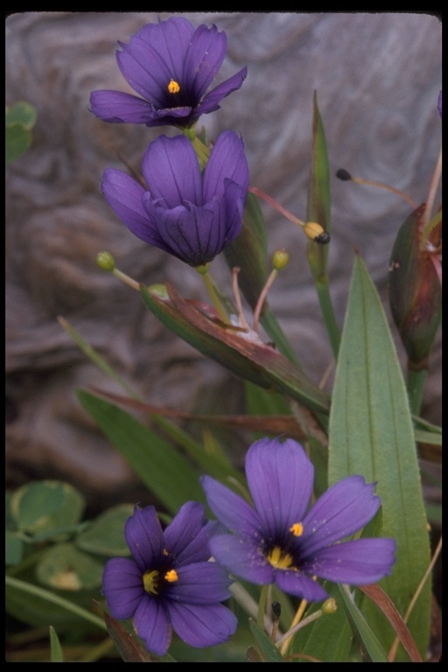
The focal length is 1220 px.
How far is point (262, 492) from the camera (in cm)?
17.3
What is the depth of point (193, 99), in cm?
20.1
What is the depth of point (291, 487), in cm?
17.4
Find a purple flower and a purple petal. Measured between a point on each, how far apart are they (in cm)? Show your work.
Purple flower: pixel (293, 528), depth ≈ 17.3 cm
Purple petal: pixel (279, 483), depth ≈ 17.4 cm
Gap in the image plane ≈ 0.7 cm
Depth gap = 17.4 - 17.3 = 0.1 cm
Total distance = √(gap in the image plane² + depth gap²) = √(0.7² + 0.1²) = 0.7 cm
